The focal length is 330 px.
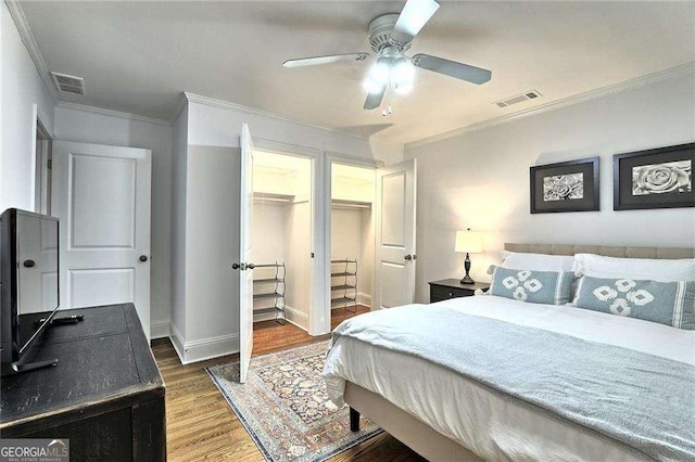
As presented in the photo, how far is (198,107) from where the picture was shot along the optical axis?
3.08 meters

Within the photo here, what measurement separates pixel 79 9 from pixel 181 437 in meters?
2.52

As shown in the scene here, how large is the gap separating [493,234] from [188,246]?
310cm

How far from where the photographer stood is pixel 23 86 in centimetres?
210

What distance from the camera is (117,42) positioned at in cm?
217

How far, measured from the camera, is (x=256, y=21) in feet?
6.35

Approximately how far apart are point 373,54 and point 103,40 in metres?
1.76

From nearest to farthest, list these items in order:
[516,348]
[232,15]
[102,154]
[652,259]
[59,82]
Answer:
1. [516,348]
2. [232,15]
3. [652,259]
4. [59,82]
5. [102,154]

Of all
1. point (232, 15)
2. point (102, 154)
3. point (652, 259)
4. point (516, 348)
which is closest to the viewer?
point (516, 348)

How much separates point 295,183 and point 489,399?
11.4ft

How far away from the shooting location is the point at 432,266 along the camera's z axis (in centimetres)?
417

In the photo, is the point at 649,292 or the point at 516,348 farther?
the point at 649,292

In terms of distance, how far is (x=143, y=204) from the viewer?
344 centimetres

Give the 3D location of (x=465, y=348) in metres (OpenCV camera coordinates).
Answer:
(0.52, 0.52, 1.46)

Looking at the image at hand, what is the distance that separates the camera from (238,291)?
133 inches

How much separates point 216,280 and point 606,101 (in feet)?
12.6

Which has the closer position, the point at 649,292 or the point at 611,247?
the point at 649,292

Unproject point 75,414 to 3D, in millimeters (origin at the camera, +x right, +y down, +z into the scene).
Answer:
(-686, 464, 835)

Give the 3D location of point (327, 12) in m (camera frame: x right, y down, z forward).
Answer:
(-0.11, -1.22, 1.85)

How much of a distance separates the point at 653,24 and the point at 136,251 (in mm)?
4470

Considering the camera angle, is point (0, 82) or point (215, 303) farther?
point (215, 303)

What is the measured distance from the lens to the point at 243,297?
8.90 ft

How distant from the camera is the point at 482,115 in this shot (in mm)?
3461
